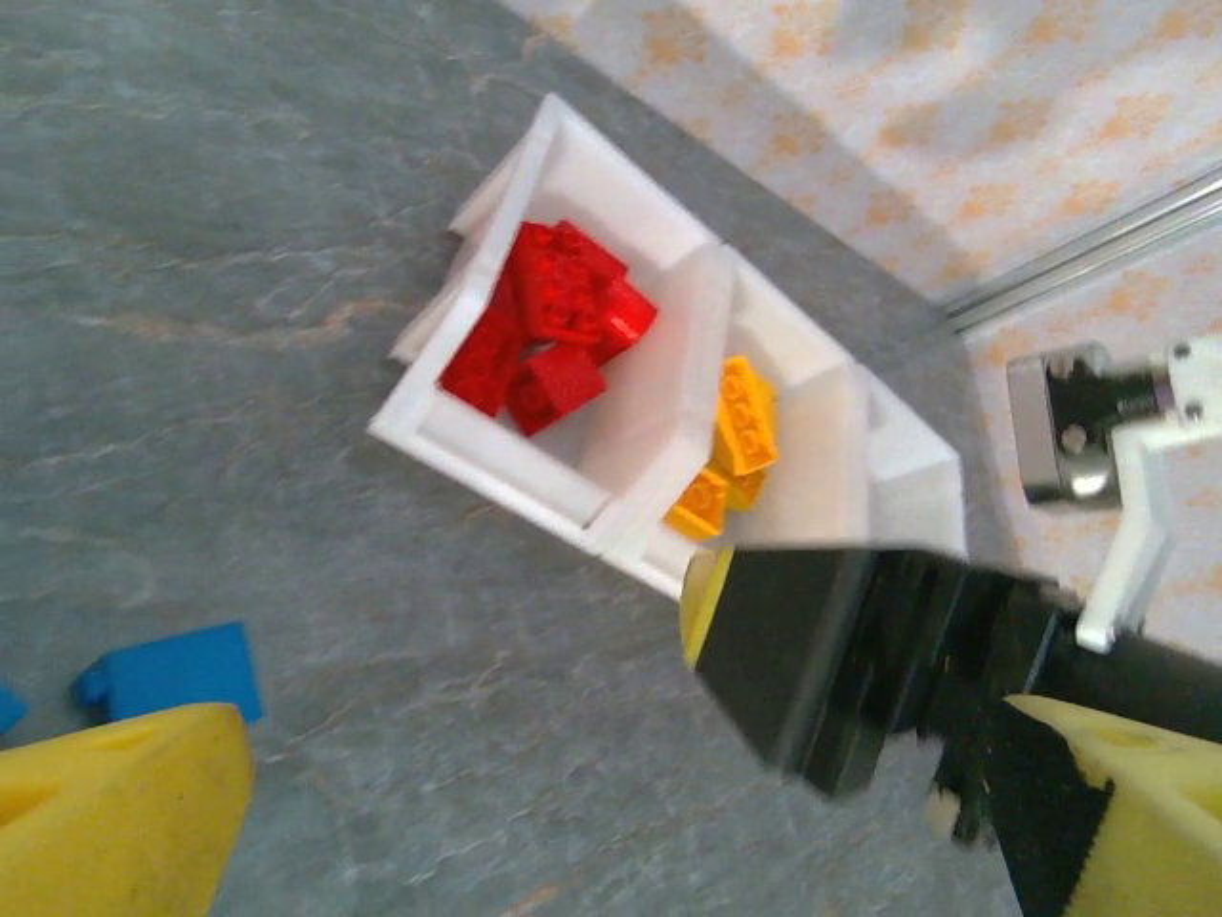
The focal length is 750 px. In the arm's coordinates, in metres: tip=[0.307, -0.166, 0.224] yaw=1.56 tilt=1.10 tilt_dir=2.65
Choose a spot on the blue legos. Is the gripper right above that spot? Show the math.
Blue legos: pixel (172, 673)
Going straight down, the gripper lands at: (175, 792)
Error right in the picture ~ -0.015 m
Error up in the picture ~ 0.031 m
Picture right, in the arm's axes = (cos(yaw), sin(yaw)) = (cos(1.56), sin(1.56)) = (0.011, 1.000)
Picture up, in the arm's axes = (-sin(yaw), cos(yaw)) = (-1.000, 0.011)
Move = error right * picture right + error up * picture up = -0.015 * (0.011, 1.000) + 0.031 * (-1.000, 0.011) = (-0.031, -0.015) m
New position = tip + move = (0.307, -0.166) + (-0.031, -0.015) = (0.276, -0.181) m
Length of the move = sqrt((-0.031)**2 + (-0.015)**2) = 0.034 m
Lined up (within 0.02 m)? 0.034 >= 0.02, so no
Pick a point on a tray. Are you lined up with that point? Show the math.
Tray: pixel (573, 488)
Going straight down, the gripper lands at: (175, 792)
Error right in the picture ~ 0.122 m
Error up in the picture ~ 0.125 m
Picture right, in the arm's axes = (cos(yaw), sin(yaw)) = (cos(1.56), sin(1.56)) = (0.011, 1.000)
Picture up, in the arm's axes = (-sin(yaw), cos(yaw)) = (-1.000, 0.011)
Move = error right * picture right + error up * picture up = 0.122 * (0.011, 1.000) + 0.125 * (-1.000, 0.011) = (-0.124, 0.123) m
New position = tip + move = (0.307, -0.166) + (-0.124, 0.123) = (0.183, -0.043) m
Length of the move = sqrt((-0.124)**2 + 0.123**2) = 0.175 m
Lined up (within 0.02 m)? 0.175 >= 0.02, so no
